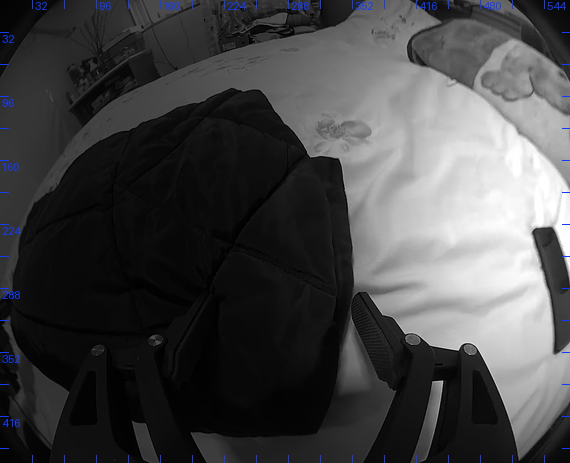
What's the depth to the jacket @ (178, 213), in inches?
About 4.7 in.
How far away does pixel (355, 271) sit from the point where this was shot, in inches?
About 5.6 in.
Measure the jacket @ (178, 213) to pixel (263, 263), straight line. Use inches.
About 2.3 in.
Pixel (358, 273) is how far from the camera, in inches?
About 5.5 in.
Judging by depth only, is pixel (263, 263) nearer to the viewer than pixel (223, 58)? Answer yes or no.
Yes.
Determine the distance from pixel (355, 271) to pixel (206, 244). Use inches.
About 3.8 in.
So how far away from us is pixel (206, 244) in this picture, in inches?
About 4.5 in.
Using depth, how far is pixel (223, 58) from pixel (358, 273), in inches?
About 36.7 in.
